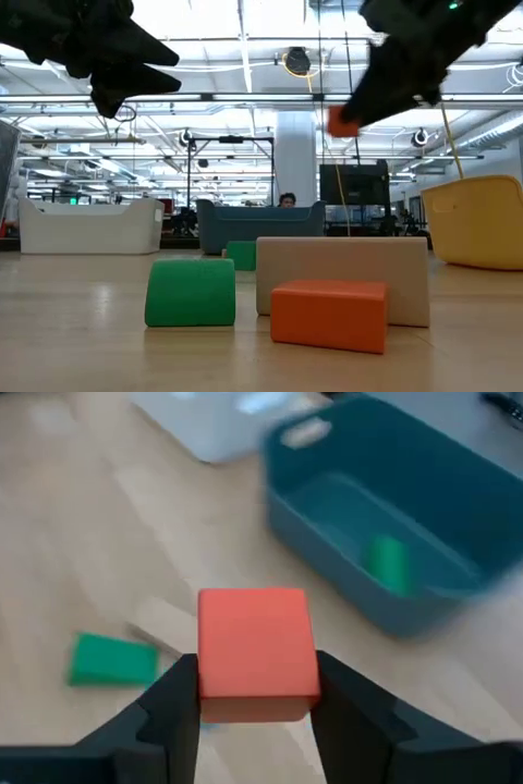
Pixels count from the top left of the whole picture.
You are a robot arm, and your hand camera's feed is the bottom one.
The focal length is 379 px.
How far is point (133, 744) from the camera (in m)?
0.058
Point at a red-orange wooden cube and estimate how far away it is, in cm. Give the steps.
Pixel: (257, 656)
Opposite edges: (197, 657), (317, 654)
Size in pixels = sqrt((317 - 197)**2 + (657 - 654)**2) = 120 px
True size ~ 3.0 cm
Distance from the camera = focal length * true size / size in pixels = 379 * 3.0 / 120 = 9.5 cm
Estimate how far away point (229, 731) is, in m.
0.245
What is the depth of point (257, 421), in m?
0.371
